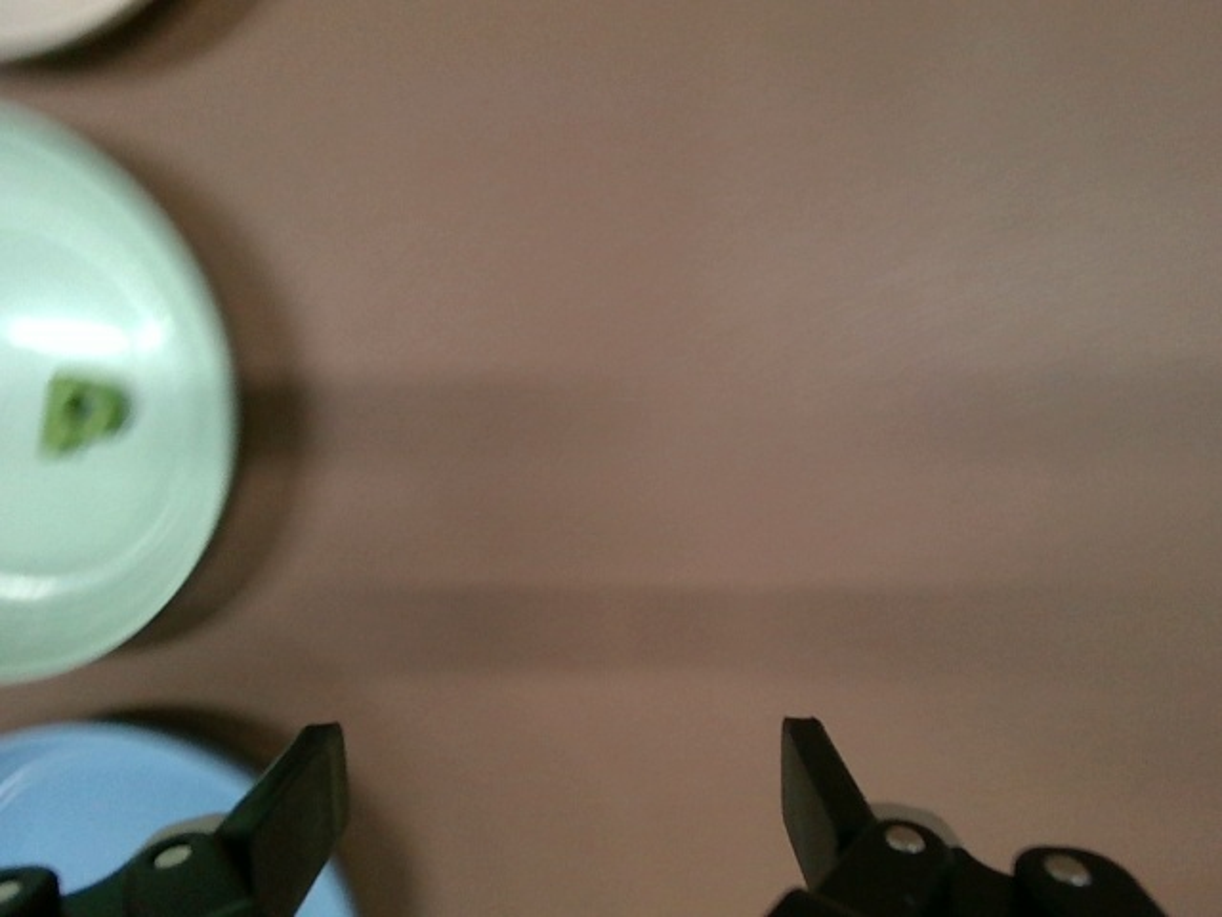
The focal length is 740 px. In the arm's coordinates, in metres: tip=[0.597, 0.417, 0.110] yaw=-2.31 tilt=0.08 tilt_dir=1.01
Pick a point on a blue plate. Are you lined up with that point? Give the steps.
Blue plate: at (90, 791)
Spot straight below the gripper: (607, 583)
Gap right in the image ≈ -0.204 m
Gap up in the image ≈ -0.083 m
Image right, in the arm's axes = (cos(yaw), sin(yaw)) = (cos(-2.31), sin(-2.31)) = (-0.674, -0.739)
Image up, in the arm's axes = (-sin(yaw), cos(yaw)) = (0.739, -0.674)
Move = gap right × image right + gap up × image up = -0.204 × (-0.674, -0.739) + (-0.083) × (0.739, -0.674) = (0.076, 0.207) m
Goal = tip + move = (0.597, 0.417) + (0.076, 0.207) = (0.673, 0.624) m
Length of the move = √(0.076² + 0.207²) = 0.221 m
Lined up (within 0.02 m)? 0.221 ≥ 0.02, so no
